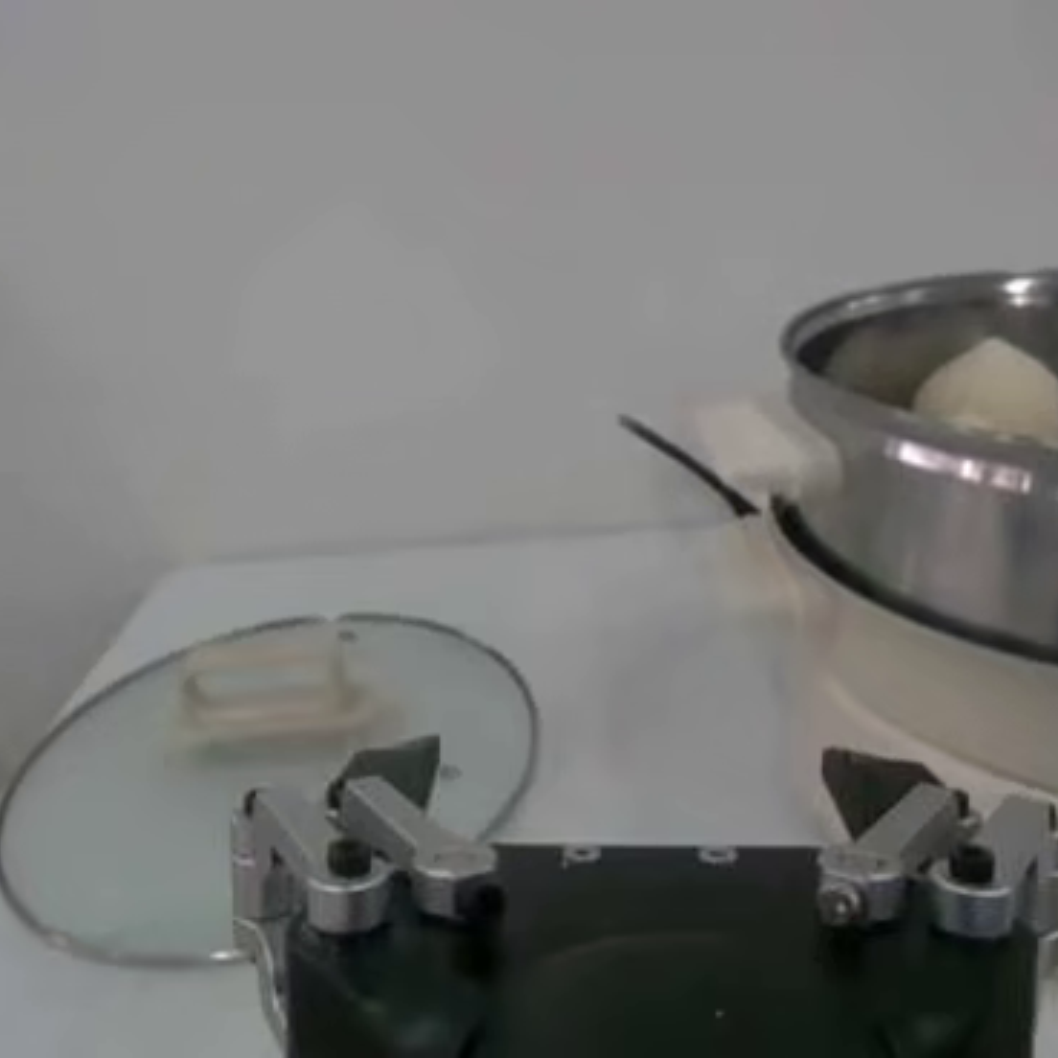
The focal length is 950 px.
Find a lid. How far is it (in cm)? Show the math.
Pixel: (254, 711)
Edge pixels: (8, 904), (502, 657)
Apparent span = √((502 - 8)² + (904 - 657)²) = 552 px
True span ≈ 27.6 cm
Depth = focal length × true span / apparent span = 950 × 27.6 / 552 = 47.5 cm
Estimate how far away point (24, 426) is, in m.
0.678
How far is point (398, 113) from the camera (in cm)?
60.3
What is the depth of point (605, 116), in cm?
60.9
